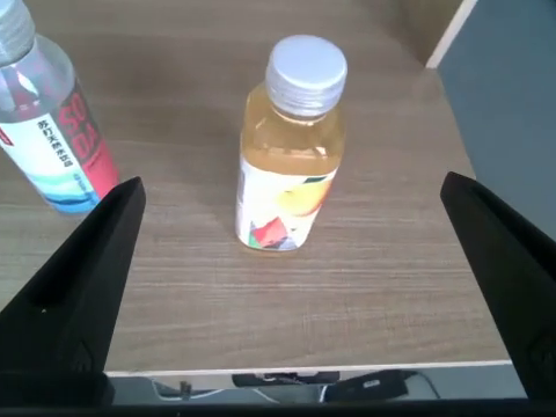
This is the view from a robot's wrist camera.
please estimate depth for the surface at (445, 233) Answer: about 0.357 meters
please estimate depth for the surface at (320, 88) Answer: about 0.170 meters
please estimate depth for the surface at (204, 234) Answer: about 0.326 meters
